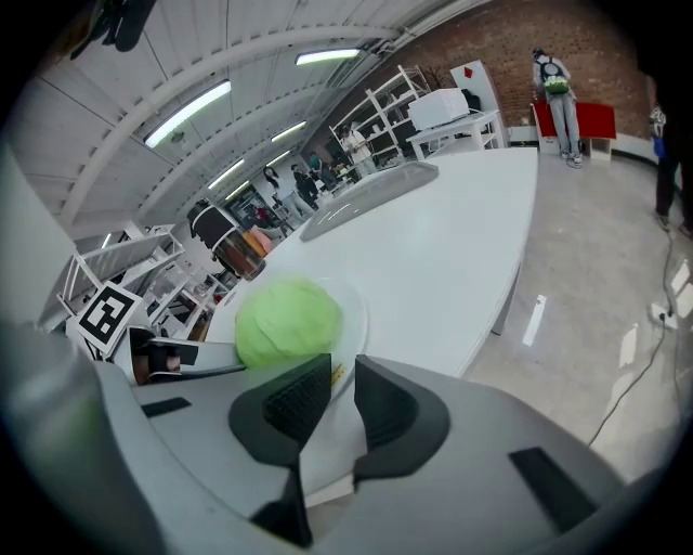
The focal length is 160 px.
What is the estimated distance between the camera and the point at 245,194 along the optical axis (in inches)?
184.81

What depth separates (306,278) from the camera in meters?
0.252

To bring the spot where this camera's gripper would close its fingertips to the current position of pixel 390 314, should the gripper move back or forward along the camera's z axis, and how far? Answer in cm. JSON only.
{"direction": "forward", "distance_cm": 2.2}

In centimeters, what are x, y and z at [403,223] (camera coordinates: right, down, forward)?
(8.2, -6.9, 21.5)

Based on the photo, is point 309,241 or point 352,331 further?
point 309,241

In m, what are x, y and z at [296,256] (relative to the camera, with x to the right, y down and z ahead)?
(-0.108, -0.037, 0.355)

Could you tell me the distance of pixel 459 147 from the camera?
94.5cm

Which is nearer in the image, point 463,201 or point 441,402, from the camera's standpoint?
point 441,402

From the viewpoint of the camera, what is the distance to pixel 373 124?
314.5cm

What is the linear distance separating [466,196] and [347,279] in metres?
0.199

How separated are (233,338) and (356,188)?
1.727 ft

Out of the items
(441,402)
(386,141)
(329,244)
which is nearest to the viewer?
(441,402)

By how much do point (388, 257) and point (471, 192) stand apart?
0.528 ft

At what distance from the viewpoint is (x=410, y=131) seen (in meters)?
2.453

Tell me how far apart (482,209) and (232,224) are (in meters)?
0.512

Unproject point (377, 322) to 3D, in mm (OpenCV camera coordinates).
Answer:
(27, 41, 130)

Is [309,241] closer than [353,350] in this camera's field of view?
No

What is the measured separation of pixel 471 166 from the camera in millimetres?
236

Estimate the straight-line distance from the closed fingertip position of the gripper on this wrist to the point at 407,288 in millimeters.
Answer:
80

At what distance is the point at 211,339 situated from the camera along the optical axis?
0.306 m

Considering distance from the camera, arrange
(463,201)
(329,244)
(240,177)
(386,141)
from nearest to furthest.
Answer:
(463,201) → (329,244) → (386,141) → (240,177)

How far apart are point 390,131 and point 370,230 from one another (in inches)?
156.87

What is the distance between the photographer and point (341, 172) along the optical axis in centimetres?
275.6

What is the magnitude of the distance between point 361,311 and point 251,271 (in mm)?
388

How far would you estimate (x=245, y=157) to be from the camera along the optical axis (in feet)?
12.394

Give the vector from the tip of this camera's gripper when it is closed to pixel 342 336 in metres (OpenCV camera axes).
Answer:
(0.006, 0.000, 0.023)

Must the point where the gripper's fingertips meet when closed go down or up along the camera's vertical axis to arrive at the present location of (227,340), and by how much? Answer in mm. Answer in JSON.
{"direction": "down", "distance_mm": 73}
